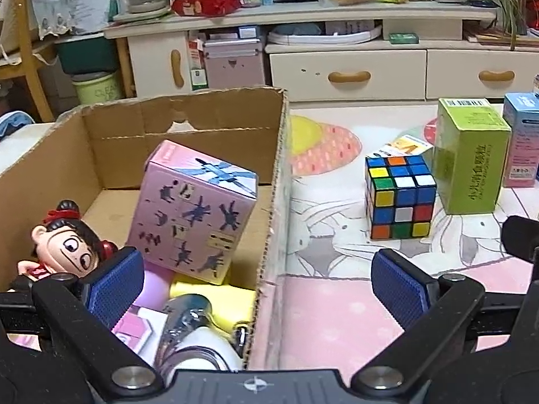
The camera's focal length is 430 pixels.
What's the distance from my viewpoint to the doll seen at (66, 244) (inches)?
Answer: 10.6 inches
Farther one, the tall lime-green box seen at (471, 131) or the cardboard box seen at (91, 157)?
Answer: the cardboard box
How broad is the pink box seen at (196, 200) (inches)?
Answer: 2.5 inches
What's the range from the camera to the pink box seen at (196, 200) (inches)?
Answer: 9.5 inches
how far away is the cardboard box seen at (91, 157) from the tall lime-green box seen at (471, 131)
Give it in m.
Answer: 0.345 meters
